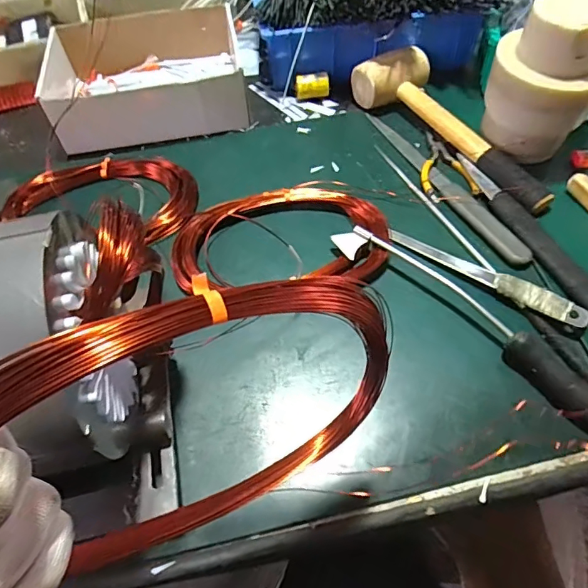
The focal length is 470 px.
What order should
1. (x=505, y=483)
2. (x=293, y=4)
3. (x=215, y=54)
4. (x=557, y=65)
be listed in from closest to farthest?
(x=505, y=483), (x=557, y=65), (x=293, y=4), (x=215, y=54)

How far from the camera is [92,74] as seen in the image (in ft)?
2.292

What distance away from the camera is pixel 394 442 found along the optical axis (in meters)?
0.371

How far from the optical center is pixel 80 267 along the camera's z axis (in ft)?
0.890

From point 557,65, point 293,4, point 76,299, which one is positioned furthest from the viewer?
point 293,4

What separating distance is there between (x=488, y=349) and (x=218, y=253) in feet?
0.919

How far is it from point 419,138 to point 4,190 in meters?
0.525

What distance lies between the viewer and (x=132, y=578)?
331mm

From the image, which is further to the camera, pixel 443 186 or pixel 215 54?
pixel 215 54

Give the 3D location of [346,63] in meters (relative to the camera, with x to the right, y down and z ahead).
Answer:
(0.071, -0.312, 0.631)

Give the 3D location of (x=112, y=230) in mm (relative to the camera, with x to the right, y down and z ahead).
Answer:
(-103, -36, 263)

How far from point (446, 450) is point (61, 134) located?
1.890ft

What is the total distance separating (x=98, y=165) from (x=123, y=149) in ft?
0.200

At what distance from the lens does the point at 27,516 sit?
0.170 metres

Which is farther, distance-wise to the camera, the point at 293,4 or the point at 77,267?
the point at 293,4

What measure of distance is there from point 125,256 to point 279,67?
454 millimetres

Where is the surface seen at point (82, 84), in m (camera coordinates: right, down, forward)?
(-0.307, -0.305, 0.671)

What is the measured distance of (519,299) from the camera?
0.429 m

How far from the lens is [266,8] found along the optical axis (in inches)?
23.81

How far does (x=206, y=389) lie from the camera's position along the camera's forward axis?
15.93 inches

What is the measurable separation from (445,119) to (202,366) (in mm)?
402

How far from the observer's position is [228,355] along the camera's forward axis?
0.418m

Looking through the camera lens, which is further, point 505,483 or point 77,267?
point 505,483
